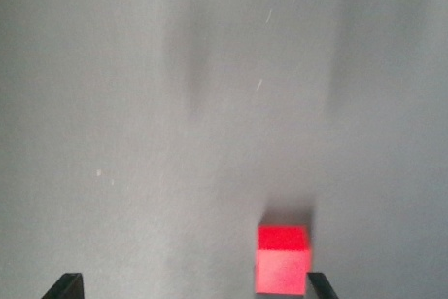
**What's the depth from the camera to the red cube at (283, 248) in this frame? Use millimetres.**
254 mm

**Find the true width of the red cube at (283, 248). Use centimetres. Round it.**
4 cm

